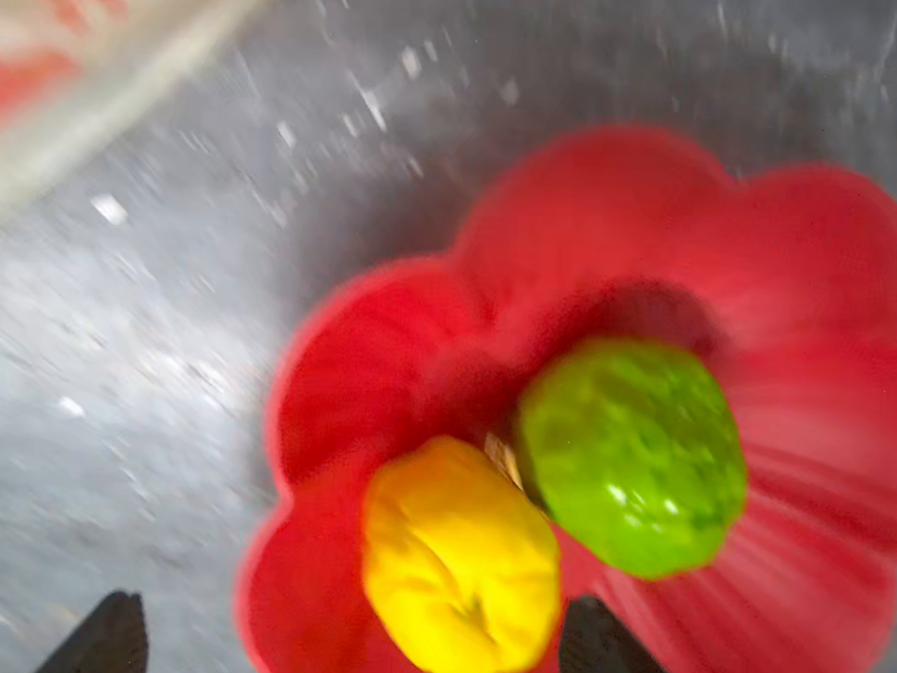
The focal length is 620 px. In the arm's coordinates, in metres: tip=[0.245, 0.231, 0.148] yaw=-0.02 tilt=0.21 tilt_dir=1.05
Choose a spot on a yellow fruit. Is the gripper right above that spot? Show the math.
Yellow fruit: pixel (460, 542)
Where the gripper would land: (317, 354)
Error right in the picture ≈ 0.043 m
Error up in the picture ≈ -0.055 m
Picture right, in the arm's axes = (cos(yaw), sin(yaw)) = (cos(-0.02), sin(-0.02)) = (1.000, -0.020)
Picture up, in the arm's axes = (-sin(yaw), cos(yaw)) = (0.020, 1.000)
Move = error right * picture right + error up * picture up = 0.043 * (1.000, -0.020) + (-0.055) * (0.020, 1.000) = (0.042, -0.056) m
Target = tip + move = (0.245, 0.231) + (0.042, -0.056) = (0.287, 0.175) m
Length of the move = sqrt(0.042^2 + (-0.056)^2) = 0.070 m
Lined up (within 0.02 m)? 0.070 >= 0.02, so no
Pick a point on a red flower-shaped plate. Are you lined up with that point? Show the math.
Red flower-shaped plate: pixel (767, 273)
Where the gripper would land: (317, 354)
Error right in the picture ≈ 0.162 m
Error up in the picture ≈ 0.013 m
Picture right, in the arm's axes = (cos(yaw), sin(yaw)) = (cos(-0.02), sin(-0.02)) = (1.000, -0.020)
Picture up, in the arm's axes = (-sin(yaw), cos(yaw)) = (0.020, 1.000)
Move = error right * picture right + error up * picture up = 0.162 * (1.000, -0.020) + 0.013 * (0.020, 1.000) = (0.162, 0.010) m
Target = tip + move = (0.245, 0.231) + (0.162, 0.010) = (0.407, 0.241) m
Length of the move = sqrt(0.162^2 + 0.010^2) = 0.162 m
Lined up (within 0.02 m)? 0.162 >= 0.02, so no
